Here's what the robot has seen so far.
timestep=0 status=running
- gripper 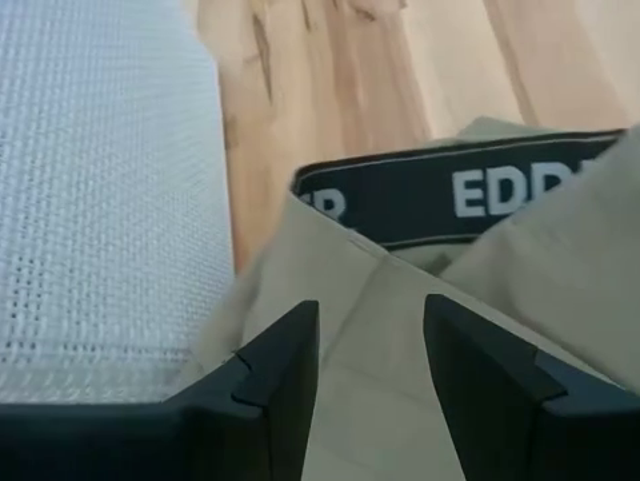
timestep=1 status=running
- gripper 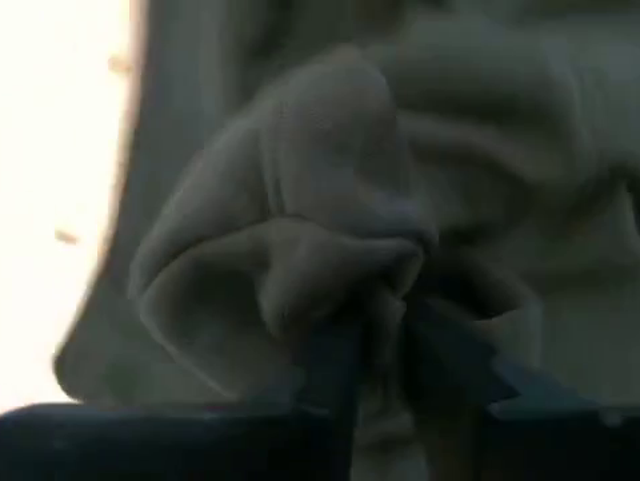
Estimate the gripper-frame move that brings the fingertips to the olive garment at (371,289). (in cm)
0.2 cm to the left, 1.4 cm up, 1.2 cm back
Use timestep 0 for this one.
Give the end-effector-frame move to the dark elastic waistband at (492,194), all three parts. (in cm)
5.9 cm to the right, 1.1 cm up, 9.0 cm forward
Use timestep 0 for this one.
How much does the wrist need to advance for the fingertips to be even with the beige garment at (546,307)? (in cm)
4.1 cm
